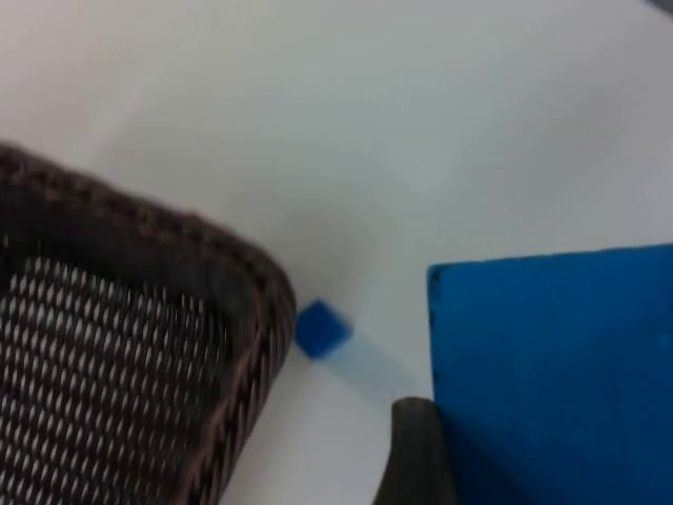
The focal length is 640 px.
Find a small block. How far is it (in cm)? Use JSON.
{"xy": [320, 328], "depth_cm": 40.8}
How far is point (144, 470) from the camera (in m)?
0.412
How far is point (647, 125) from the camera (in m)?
0.428
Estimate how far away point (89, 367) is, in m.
0.432
